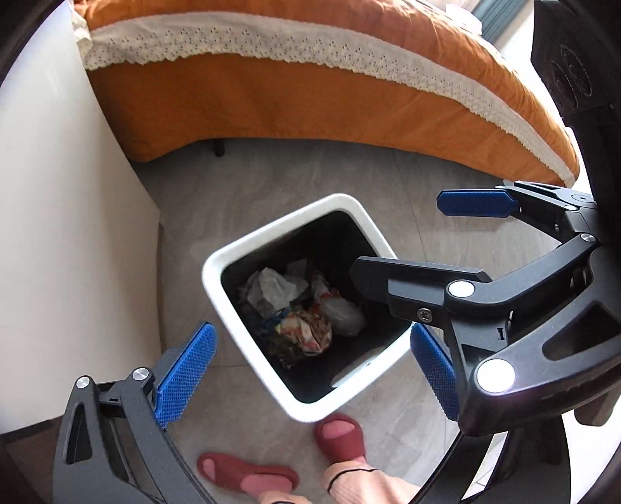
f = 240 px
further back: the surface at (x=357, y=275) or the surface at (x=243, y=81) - the surface at (x=243, y=81)
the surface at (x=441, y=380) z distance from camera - 7.4 cm
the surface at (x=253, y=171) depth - 60.7 cm
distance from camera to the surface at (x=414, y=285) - 7.1 cm
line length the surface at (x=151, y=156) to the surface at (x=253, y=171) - 27.9 cm
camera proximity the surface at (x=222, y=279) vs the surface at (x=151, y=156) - the surface at (x=222, y=279)
